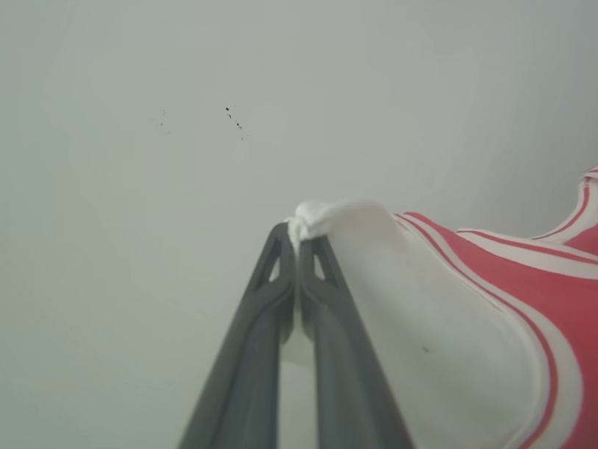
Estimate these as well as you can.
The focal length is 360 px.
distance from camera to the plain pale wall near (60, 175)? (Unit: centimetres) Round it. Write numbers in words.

forty-seven centimetres

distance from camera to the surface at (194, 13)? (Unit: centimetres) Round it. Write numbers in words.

forty-seven centimetres

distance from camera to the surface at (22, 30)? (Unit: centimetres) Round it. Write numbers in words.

forty-four centimetres

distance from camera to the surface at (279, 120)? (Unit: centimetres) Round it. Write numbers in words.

fifty-one centimetres

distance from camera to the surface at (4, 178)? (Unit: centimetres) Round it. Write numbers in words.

forty-six centimetres

